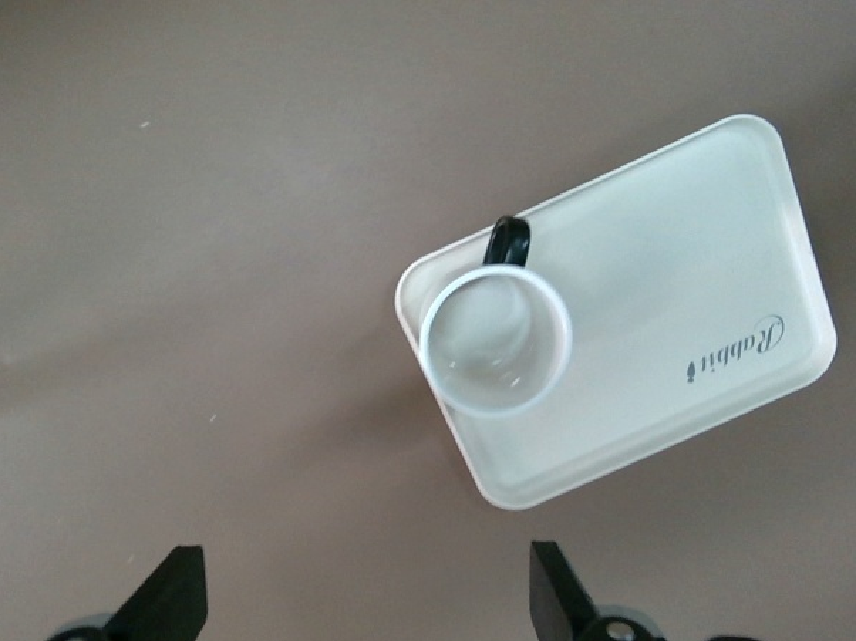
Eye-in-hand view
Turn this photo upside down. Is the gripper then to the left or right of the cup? Right
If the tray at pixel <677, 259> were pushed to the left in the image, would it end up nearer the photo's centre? Yes
